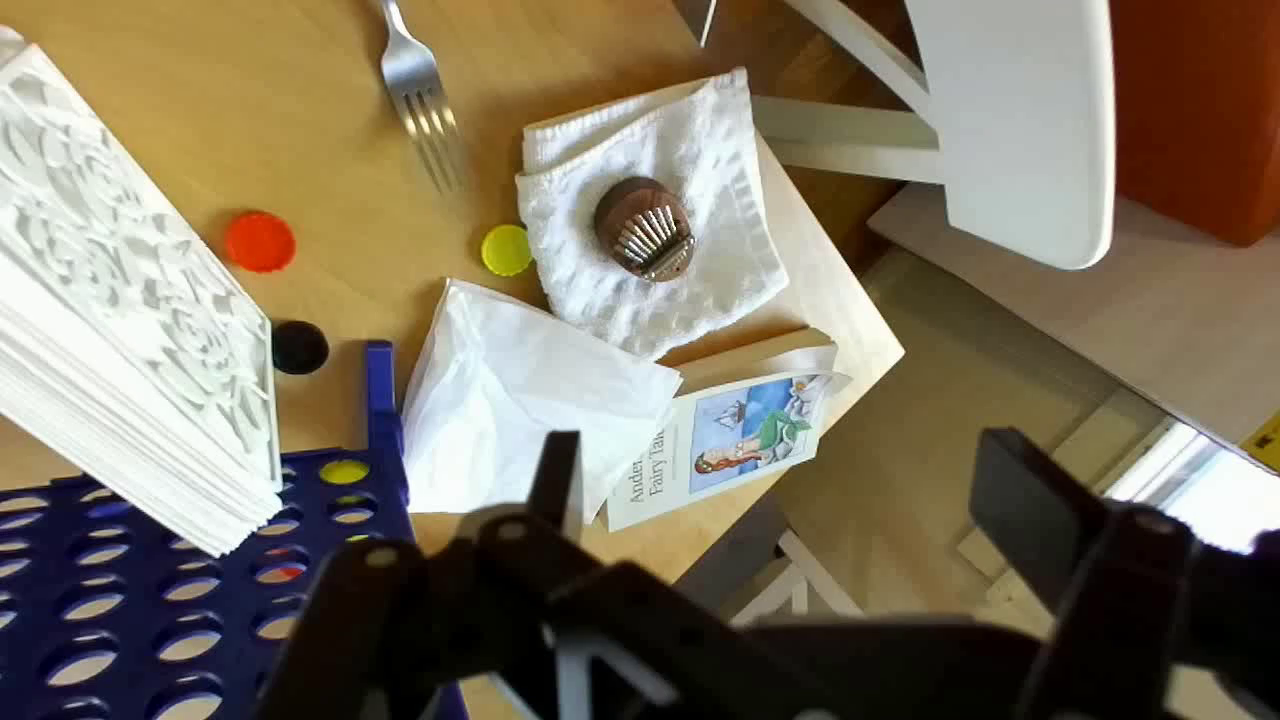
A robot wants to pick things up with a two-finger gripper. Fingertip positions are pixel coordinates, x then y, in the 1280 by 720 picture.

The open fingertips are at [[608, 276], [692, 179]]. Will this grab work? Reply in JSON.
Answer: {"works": true}

